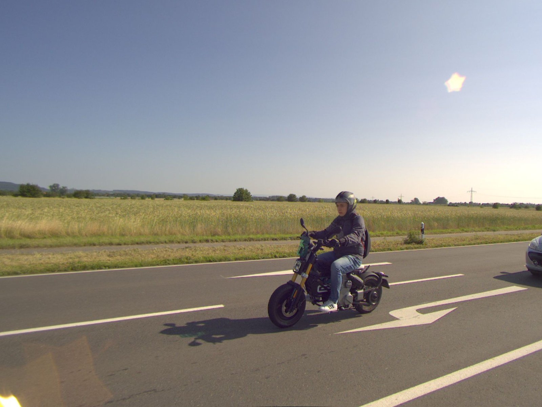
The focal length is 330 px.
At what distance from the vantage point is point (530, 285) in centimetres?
632

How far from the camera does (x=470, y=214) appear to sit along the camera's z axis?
92.3 ft

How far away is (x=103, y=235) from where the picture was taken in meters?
15.3

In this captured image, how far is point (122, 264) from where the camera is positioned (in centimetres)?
839

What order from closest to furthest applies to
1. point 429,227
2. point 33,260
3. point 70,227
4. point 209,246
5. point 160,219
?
point 33,260 < point 209,246 < point 70,227 < point 160,219 < point 429,227

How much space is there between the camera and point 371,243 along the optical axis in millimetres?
4629

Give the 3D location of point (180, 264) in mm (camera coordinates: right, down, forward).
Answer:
(-2278, 1480, 8629)

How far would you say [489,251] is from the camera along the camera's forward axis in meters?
11.4

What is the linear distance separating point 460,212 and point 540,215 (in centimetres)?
1643

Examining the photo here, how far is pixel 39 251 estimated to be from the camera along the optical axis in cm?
1061

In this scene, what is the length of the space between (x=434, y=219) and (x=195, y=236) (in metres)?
19.4

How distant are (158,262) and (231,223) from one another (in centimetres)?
1029

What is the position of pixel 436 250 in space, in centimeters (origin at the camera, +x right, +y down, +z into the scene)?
(602, 164, 1171)

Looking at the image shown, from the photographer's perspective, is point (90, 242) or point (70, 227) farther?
point (70, 227)

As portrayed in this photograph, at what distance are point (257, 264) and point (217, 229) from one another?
32.6ft

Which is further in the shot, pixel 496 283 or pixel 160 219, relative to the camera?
pixel 160 219

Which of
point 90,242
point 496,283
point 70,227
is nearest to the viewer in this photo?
point 496,283

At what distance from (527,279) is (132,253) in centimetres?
1023

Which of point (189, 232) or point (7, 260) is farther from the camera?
point (189, 232)

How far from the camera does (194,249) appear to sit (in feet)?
36.4

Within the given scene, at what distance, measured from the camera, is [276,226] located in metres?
19.7

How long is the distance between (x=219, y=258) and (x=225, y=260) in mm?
564

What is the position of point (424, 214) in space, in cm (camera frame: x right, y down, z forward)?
(1211, 81, 2540)
